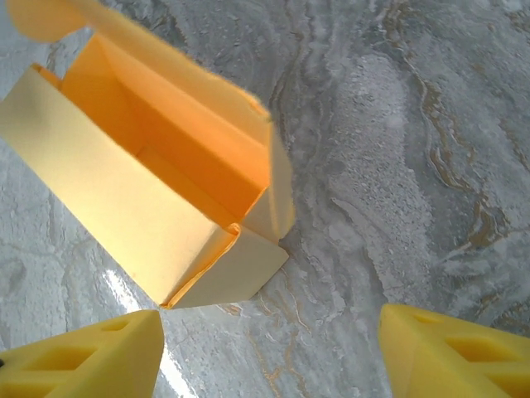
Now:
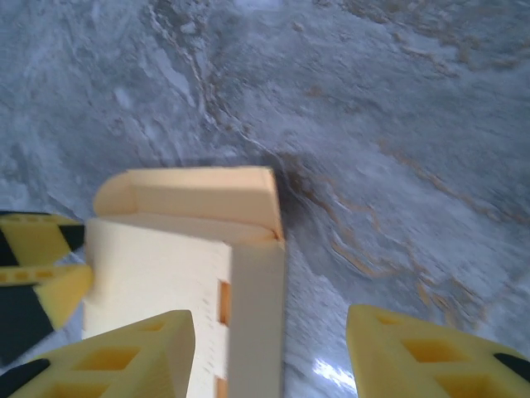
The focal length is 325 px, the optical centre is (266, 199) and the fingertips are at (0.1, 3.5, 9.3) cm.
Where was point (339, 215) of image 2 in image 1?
[448, 142]
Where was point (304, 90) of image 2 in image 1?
[471, 63]
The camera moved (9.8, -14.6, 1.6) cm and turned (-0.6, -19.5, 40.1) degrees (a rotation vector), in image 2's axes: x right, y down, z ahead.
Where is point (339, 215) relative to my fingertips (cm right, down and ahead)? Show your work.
In image 1: (448, 142)
Lens distortion: small
Without the rotation = (448, 142) rotated by (0.6, 19.5, -40.1) degrees = (509, -52)
Parallax in y = -52 - 215 = -267 px
Pixels from centre = -52 - 199 = -251 px
Depth = (focal length × move down - pixels from centre × move ahead) / parallax = (325 × (-14.6) - (-251) × 1.6) / (-267) = (-4745 - (-401.6)) / (-267) = -4343.4 / (-267) = 16.3 cm
Right of the camera = (x - centre x) × depth / focal length = (339 - 266) × 16.3 / 325 = 3.7 cm
Down from the camera = (y - centre y) × depth / focal length = (215 - 199) × 16.3 / 325 = 0.8 cm
Offset = (right, down, depth) - fingertips = (3.7, 0.8, 16.3) - (0.1, 3.5, 9.3) = (3.6, -2.7, 7.0) cm
Between the fingers? no
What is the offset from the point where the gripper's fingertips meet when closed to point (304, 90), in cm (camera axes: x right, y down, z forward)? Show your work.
In image 1: (471, 63)
Lens distortion: small
Without the rotation = (471, 63) rotated by (0.6, 19.5, -40.1) degrees = (466, -146)
Parallax in y = -146 - 90 = -236 px
Pixels from centre = -146 - 199 = -345 px
Depth = (focal length × move down - pixels from centre × move ahead) / parallax = (325 × (-14.6) - (-345) × 1.6) / (-236) = (-4745 - (-552)) / (-236) = -4193 / (-236) = 17.8 cm
Right of the camera = (x - centre x) × depth / focal length = (304 - 266) × 17.8 / 325 = 2.1 cm
Down from the camera = (y - centre y) × depth / focal length = (90 - 199) × 17.8 / 325 = -6.0 cm
Offset = (right, down, depth) - fingertips = (2.1, -6.0, 17.8) - (0.1, 3.5, 9.3) = (2.0, -9.5, 8.5) cm
Between the fingers? no
